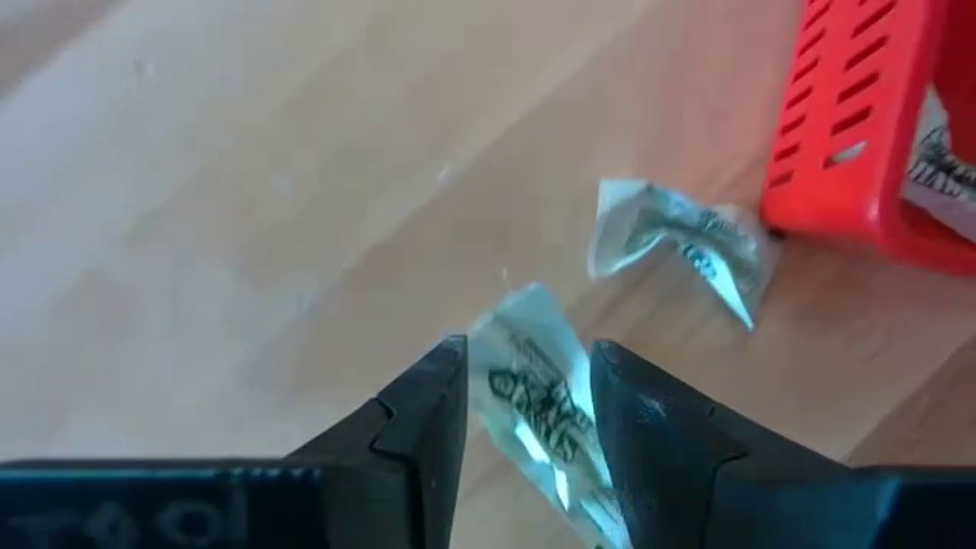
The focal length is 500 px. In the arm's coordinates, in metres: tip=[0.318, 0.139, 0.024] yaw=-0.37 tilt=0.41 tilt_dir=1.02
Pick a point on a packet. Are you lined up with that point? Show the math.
Packet: pixel (531, 392)
Where the gripper would land: (525, 356)
Error right in the image ~ 0.001 m
Error up in the image ~ -0.009 m
Image right, in the arm's axes = (cos(yaw), sin(yaw)) = (cos(-0.37), sin(-0.37)) = (0.932, -0.362)
Image up, in the arm's axes = (-sin(yaw), cos(yaw)) = (0.362, 0.932)
Move = error right * image right + error up * image up = 0.001 * (0.932, -0.362) + (-0.009) * (0.362, 0.932) = (-0.002, -0.009) m
Goal = tip + move = (0.318, 0.139) + (-0.002, -0.009) = (0.316, 0.130) m
Length of the move = sqrt((-0.002)**2 + (-0.009)**2) = 0.009 m
Lined up (within 0.02 m)? 0.009 < 0.02, so yes
